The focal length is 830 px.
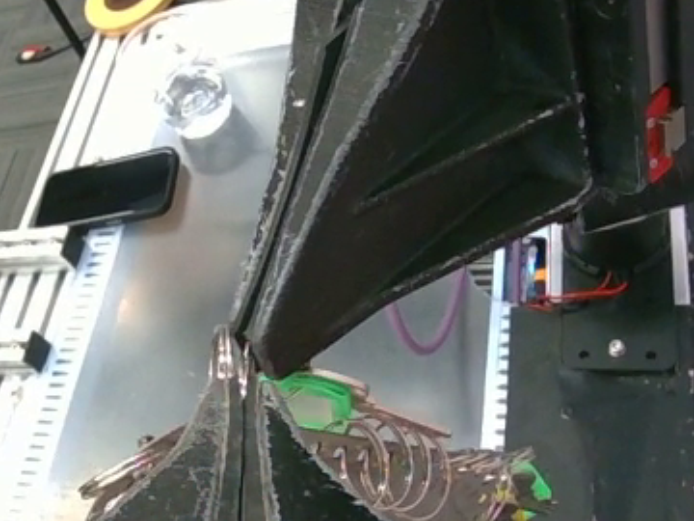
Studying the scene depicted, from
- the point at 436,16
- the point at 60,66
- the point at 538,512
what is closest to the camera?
the point at 436,16

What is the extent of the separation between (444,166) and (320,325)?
40 mm

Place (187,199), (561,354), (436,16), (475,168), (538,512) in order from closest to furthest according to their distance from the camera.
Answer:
1. (436,16)
2. (475,168)
3. (538,512)
4. (561,354)
5. (187,199)

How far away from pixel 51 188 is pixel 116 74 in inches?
6.34

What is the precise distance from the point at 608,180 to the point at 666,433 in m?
0.393

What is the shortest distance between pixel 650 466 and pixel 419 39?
43.9 centimetres

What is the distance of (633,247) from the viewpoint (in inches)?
22.73

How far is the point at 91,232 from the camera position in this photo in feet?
2.520

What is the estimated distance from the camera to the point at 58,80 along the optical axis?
2318 mm

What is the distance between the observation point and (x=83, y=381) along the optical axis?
2.212 feet

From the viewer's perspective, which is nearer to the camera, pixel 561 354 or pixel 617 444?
pixel 617 444

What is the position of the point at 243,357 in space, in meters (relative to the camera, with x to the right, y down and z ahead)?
(-0.021, 0.020, 0.166)

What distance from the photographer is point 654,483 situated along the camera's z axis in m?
0.513

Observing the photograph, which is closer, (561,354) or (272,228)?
(272,228)

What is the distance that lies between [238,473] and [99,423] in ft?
1.932

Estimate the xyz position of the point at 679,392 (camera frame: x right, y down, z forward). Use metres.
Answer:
(0.206, 0.083, 0.539)

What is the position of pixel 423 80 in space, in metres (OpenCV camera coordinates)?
(0.014, -0.034, 0.161)

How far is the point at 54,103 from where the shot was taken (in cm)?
225.9

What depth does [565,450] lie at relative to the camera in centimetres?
53.6

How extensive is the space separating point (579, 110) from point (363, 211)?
4.7 centimetres

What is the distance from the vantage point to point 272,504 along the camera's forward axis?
8.9 cm

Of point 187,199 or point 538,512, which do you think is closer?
point 538,512

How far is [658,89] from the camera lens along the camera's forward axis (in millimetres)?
170
